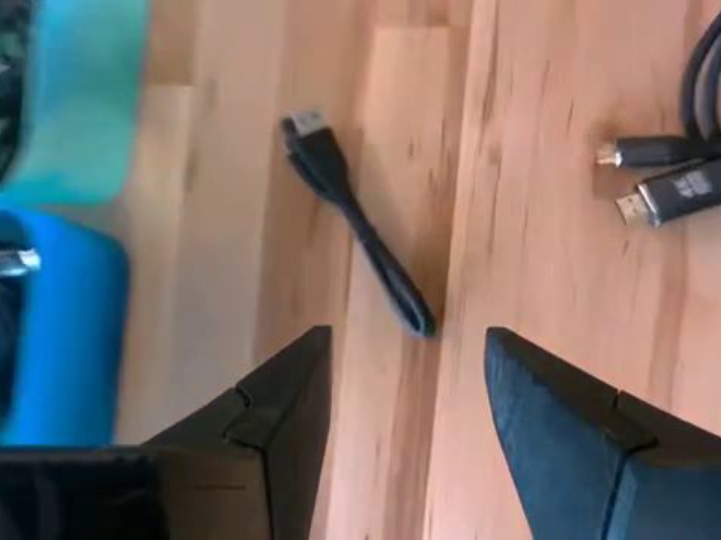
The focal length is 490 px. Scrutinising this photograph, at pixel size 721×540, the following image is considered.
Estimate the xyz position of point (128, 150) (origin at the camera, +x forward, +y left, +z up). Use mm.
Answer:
(246, 117, 60)

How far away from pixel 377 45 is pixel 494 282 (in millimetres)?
123

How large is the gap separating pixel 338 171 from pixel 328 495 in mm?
151

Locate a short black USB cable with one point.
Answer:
(361, 233)

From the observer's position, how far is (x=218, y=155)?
0.787 feet

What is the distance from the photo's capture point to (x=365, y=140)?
0.23 m

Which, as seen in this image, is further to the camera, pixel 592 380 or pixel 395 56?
pixel 395 56

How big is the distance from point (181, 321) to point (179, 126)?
9.7 cm

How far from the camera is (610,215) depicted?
210 millimetres

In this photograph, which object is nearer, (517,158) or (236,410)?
(236,410)

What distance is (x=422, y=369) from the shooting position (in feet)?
0.73

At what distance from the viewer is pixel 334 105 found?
23.1 centimetres

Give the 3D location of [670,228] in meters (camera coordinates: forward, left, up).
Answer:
(0.205, -0.133, 0.018)

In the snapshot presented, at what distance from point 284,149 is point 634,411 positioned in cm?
19.9

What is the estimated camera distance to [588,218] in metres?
0.21

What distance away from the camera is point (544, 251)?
214mm

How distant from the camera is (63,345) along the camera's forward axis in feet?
0.65

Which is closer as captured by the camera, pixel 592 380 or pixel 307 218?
pixel 592 380
